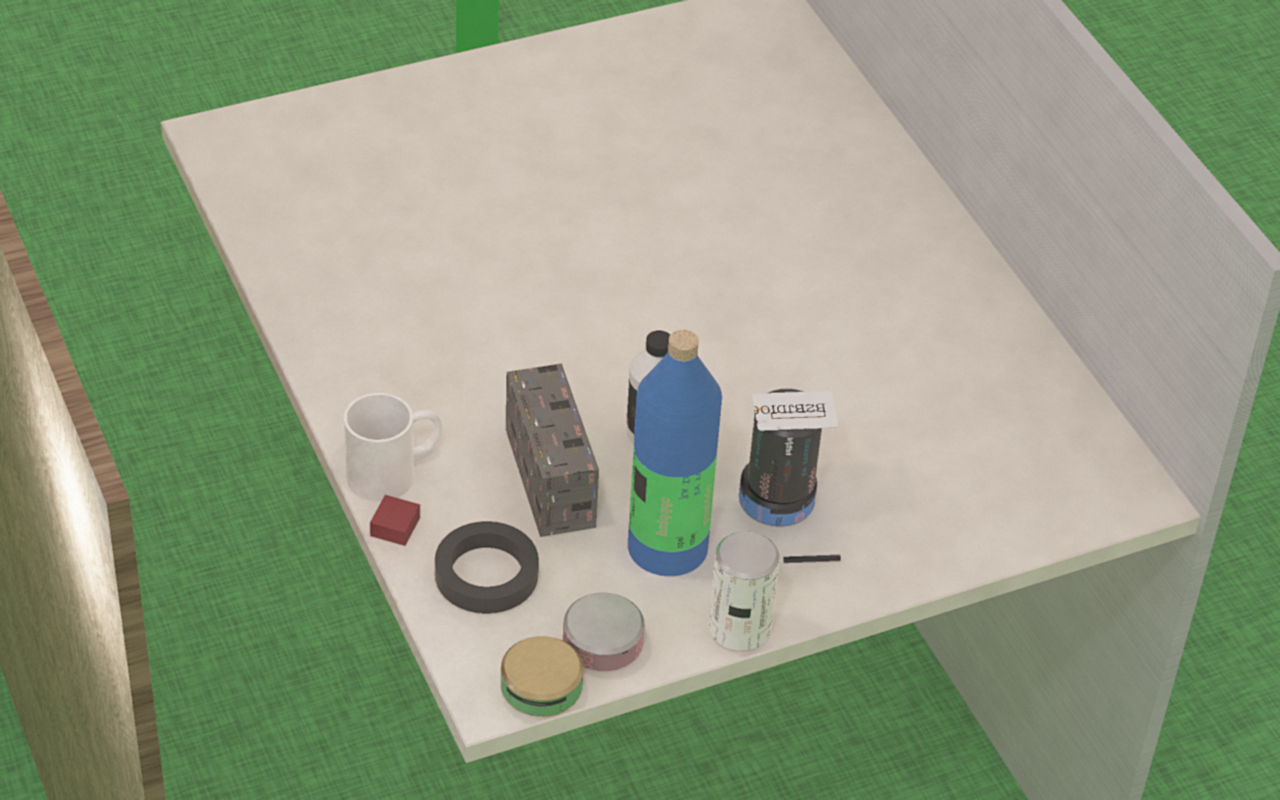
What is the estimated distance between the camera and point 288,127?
3.529 meters

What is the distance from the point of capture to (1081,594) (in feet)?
11.333

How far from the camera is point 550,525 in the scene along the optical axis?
10.011ft

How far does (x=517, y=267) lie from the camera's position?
11.041 feet

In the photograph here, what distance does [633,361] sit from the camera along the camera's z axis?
311.0cm

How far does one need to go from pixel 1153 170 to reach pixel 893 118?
0.622 metres

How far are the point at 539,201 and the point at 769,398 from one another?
0.558 metres

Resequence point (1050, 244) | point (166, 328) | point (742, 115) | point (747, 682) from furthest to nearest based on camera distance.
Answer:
point (166, 328) → point (747, 682) → point (742, 115) → point (1050, 244)

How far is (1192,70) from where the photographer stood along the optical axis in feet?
16.042

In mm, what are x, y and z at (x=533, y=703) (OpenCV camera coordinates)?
(-108, 309, 2868)

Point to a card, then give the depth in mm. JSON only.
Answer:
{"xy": [795, 410], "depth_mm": 3010}

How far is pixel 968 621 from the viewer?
3793mm

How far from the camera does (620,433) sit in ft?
10.427

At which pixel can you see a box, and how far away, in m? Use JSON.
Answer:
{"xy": [551, 450], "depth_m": 3.025}

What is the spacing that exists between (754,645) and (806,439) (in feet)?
0.744

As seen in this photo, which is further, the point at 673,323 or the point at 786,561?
the point at 673,323

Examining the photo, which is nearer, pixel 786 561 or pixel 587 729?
pixel 786 561

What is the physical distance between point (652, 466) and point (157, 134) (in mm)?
1969

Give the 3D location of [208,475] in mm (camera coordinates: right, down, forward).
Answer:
(-628, 110, 4108)
